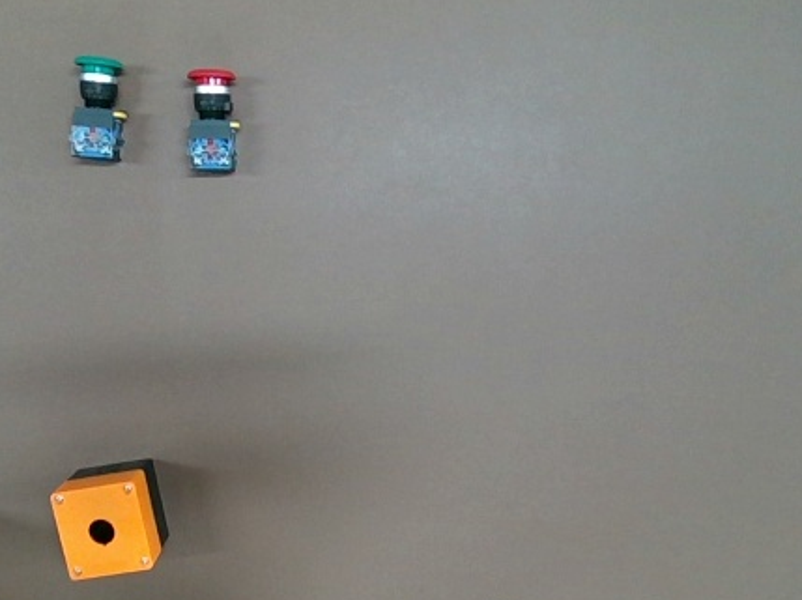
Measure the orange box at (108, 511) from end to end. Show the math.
Physical span ≈ 9.0 cm
Edge pixels: (99, 467), (121, 572)
Apparent span = √((121 − 99)² + (572 − 467)²) = 107 px
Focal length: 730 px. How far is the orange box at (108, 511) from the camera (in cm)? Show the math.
Depth = focal length × physical span / apparent span = 730 × 9.0 / 107 = 61.4 cm
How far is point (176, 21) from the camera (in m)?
0.587
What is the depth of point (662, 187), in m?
0.600
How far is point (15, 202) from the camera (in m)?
0.615
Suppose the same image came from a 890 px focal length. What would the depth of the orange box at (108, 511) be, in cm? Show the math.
Depth = focal length × physical span / apparent span = 890 × 9.0 / 107 = 74.9 cm
